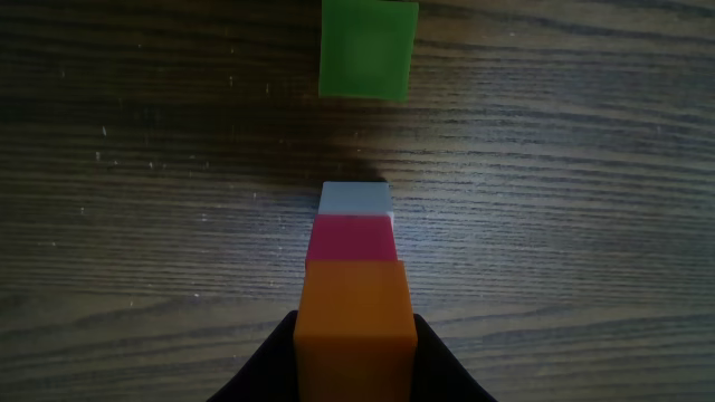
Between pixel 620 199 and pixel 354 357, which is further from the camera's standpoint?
pixel 620 199

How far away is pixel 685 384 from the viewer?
7.62 inches

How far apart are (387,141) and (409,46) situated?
0.04 m

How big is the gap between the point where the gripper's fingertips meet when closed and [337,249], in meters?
0.02

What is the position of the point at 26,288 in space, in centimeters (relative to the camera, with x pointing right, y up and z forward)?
(-15.0, -4.0, 16.7)

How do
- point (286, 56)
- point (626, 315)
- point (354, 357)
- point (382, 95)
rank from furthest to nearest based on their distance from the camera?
point (626, 315) > point (286, 56) > point (382, 95) > point (354, 357)

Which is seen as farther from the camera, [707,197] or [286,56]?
[707,197]

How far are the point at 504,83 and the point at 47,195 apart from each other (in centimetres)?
18.5

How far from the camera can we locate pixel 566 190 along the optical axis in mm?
147

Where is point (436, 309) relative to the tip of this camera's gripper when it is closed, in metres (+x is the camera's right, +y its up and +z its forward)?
(0.041, -0.016, 0.076)

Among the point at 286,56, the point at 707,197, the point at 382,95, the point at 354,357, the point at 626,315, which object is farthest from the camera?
the point at 626,315

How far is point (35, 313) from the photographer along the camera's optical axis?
0.17 meters

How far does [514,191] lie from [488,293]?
5.1 centimetres

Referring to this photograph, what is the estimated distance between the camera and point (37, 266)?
16.2cm

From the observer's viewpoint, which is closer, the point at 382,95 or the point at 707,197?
the point at 382,95

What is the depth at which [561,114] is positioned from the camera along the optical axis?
5.27 inches

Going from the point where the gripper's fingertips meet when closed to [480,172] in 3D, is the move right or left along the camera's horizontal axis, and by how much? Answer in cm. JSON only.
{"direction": "right", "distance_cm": 5.2}

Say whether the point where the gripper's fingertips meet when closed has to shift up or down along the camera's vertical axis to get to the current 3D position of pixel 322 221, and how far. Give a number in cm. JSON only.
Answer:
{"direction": "up", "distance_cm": 2.9}

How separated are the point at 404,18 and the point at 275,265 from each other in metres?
0.11

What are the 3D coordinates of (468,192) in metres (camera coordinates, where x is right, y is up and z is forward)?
(0.048, 0.004, 0.147)

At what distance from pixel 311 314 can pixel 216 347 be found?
126mm

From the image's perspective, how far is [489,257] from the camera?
0.16m

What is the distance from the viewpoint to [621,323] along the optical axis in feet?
0.58

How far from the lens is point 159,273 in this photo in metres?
0.16

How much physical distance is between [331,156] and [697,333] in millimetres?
202

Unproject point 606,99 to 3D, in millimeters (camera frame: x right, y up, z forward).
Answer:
(94, 37, 132)

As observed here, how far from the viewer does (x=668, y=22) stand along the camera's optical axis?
121mm
